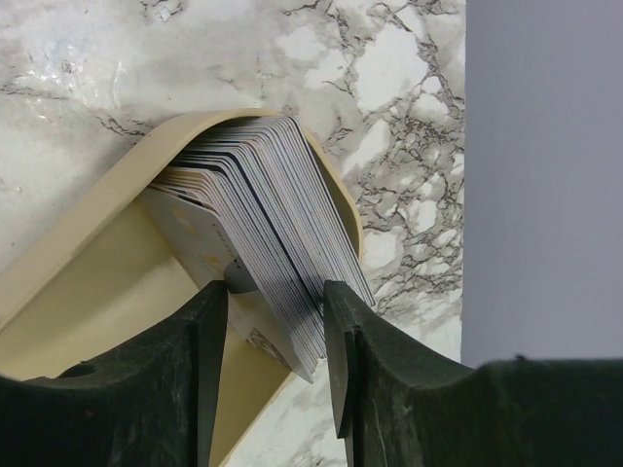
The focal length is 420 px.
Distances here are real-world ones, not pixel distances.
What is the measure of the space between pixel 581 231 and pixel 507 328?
0.111 metres

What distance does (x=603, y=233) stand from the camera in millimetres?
273

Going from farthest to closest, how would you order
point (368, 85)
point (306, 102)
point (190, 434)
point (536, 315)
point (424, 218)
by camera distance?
point (536, 315) > point (424, 218) > point (368, 85) > point (306, 102) > point (190, 434)

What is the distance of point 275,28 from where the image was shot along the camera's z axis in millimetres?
182

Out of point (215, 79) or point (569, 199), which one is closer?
point (215, 79)

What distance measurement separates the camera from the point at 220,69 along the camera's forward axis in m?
0.171

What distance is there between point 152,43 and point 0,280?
0.319ft

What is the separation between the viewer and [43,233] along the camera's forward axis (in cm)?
14.3

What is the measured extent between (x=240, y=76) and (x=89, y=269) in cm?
9.8

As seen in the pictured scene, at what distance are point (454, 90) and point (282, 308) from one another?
19.9 cm

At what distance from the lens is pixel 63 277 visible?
5.83 inches

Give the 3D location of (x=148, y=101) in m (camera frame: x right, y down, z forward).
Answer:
(-0.061, -0.050, 0.156)

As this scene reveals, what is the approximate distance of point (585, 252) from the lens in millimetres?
286

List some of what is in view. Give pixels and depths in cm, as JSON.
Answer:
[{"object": "shallow tan tray", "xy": [76, 302], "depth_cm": 15.2}]

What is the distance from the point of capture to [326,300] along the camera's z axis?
13.1cm

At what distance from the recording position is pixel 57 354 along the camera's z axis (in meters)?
0.153

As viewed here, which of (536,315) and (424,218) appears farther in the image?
(536,315)

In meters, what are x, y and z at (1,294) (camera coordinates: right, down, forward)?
(-0.092, 0.018, 0.121)
